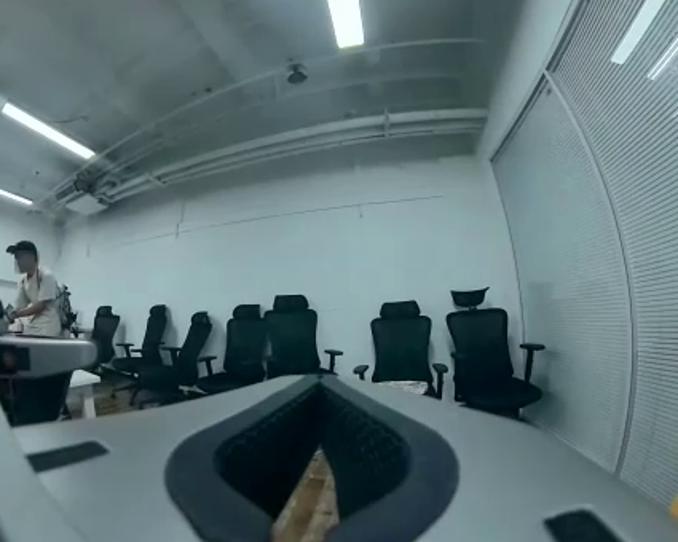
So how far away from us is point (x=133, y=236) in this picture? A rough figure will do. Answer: 3.0 m.
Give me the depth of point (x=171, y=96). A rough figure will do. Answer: 2.2 m.
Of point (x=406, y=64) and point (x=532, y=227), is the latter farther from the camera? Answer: No.
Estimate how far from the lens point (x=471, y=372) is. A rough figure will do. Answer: 1.7 m.
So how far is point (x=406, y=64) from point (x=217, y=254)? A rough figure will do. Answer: 3.0 m.
